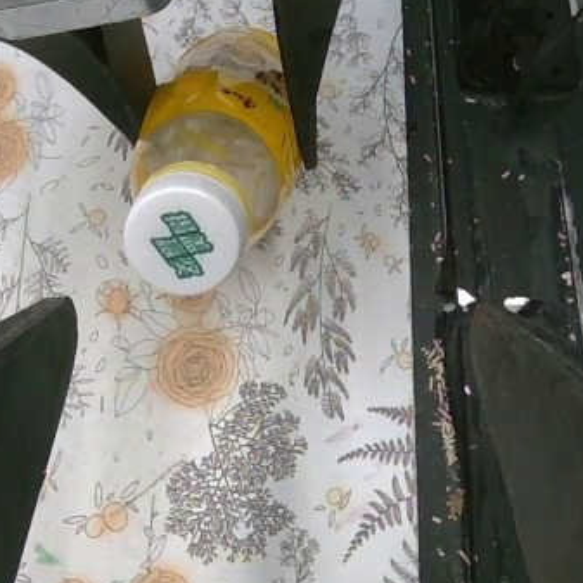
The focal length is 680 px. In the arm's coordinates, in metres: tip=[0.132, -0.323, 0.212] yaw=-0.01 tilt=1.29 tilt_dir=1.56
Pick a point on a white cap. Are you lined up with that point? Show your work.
White cap: at (187, 225)
Spot straight below the gripper: (281, 433)
Offset right in the picture ≈ -0.020 m
Offset up in the picture ≈ 0.024 m
Picture right, in the arm's axes = (cos(yaw), sin(yaw)) = (cos(-0.01), sin(-0.01)) = (1.000, -0.010)
Picture up, in the arm's axes = (-sin(yaw), cos(yaw)) = (0.010, 1.000)
Move = offset right · picture right + offset up · picture up = -0.020 · (1.000, -0.010) + 0.024 · (0.010, 1.000) = (-0.020, 0.024) m
Target = tip + move = (0.132, -0.323) + (-0.020, 0.024) = (0.112, -0.299) m
Length of the move = √((-0.020)² + 0.024²) = 0.031 m
Lined up (within 0.02 m)? 0.031 ≥ 0.02, so no
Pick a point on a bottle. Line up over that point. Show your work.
Bottle: at (222, 83)
Spot straight below the gripper: (281, 433)
Offset right in the picture ≈ -0.018 m
Offset up in the picture ≈ 0.092 m
Picture right, in the arm's axes = (cos(yaw), sin(yaw)) = (cos(-0.01), sin(-0.01)) = (1.000, -0.010)
Picture up, in the arm's axes = (-sin(yaw), cos(yaw)) = (0.010, 1.000)
Move = offset right · picture right + offset up · picture up = -0.018 · (1.000, -0.010) + 0.092 · (0.010, 1.000) = (-0.017, 0.092) m
Target = tip + move = (0.132, -0.323) + (-0.017, 0.092) = (0.115, -0.231) m
Length of the move = √((-0.017)² + 0.092²) = 0.094 m
Lined up to begin with (within 0.02 m)? 0.094 ≥ 0.02, so no
